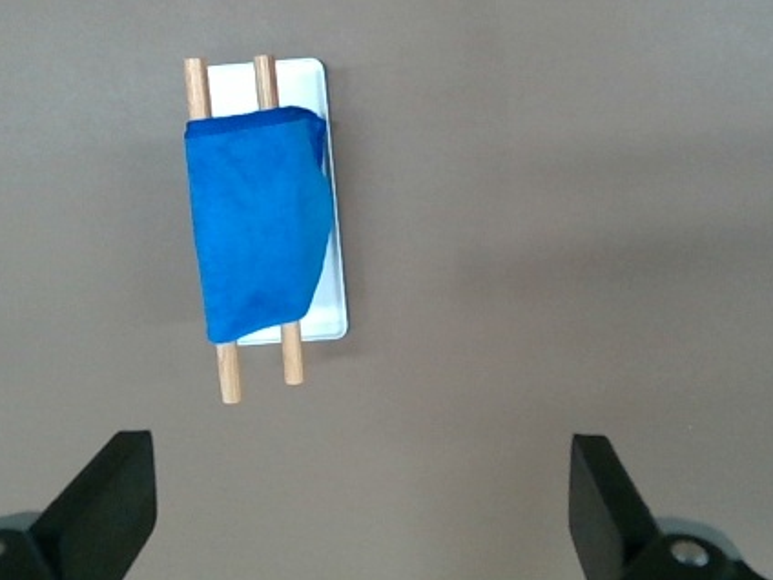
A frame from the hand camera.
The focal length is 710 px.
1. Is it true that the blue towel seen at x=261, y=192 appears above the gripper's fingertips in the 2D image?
yes
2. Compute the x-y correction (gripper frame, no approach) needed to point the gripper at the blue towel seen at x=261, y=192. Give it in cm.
8.9cm left; 4.6cm up
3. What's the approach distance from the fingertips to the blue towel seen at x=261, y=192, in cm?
32.4cm
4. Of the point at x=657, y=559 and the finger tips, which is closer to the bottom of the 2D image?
the point at x=657, y=559
